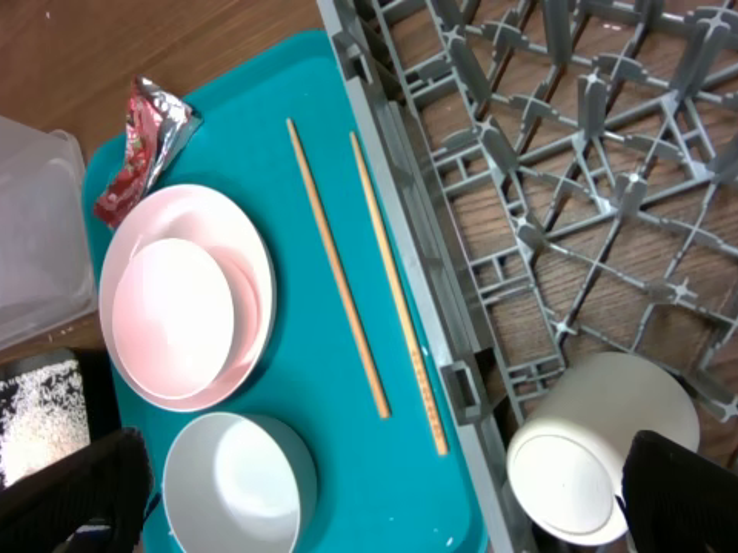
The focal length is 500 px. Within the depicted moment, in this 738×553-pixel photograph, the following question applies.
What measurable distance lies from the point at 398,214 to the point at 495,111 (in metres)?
0.13

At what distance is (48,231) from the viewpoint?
17.47 inches

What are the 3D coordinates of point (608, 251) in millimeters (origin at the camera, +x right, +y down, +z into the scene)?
(146, -15, 299)

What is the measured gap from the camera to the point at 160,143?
0.43 meters

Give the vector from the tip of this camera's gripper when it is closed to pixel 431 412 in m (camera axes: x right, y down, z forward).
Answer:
(0.040, 0.058, 0.244)

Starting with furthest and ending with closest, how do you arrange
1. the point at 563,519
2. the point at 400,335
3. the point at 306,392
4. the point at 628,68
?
the point at 306,392
the point at 400,335
the point at 628,68
the point at 563,519

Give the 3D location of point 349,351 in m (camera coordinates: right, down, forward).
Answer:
(-0.014, 0.055, 0.371)

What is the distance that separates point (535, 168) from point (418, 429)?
0.632 feet

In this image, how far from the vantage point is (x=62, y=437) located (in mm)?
496

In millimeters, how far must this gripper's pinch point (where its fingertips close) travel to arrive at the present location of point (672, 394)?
202

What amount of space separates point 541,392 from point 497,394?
1.08 inches

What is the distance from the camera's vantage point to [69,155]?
1.620 feet

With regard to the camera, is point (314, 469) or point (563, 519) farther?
point (314, 469)

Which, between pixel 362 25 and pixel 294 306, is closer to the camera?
pixel 362 25

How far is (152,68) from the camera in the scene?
0.47m

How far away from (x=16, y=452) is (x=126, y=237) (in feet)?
0.91

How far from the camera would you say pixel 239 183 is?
42.0 centimetres

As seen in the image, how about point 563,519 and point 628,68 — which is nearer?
point 563,519

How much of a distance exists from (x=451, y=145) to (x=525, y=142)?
0.05m

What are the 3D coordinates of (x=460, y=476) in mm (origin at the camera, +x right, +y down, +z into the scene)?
(62, 134, 332)

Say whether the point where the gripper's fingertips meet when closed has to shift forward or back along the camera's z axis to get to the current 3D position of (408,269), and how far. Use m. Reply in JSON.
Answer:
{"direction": "forward", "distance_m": 0.156}

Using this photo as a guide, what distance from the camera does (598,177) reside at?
30.1 cm

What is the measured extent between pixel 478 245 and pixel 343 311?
111mm

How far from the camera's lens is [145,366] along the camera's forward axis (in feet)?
1.32

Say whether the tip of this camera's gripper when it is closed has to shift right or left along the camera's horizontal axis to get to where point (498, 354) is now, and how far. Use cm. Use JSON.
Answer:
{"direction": "right", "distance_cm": 7.9}

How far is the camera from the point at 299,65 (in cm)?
39.9

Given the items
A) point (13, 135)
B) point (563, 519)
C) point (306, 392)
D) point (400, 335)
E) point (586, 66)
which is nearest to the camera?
point (563, 519)
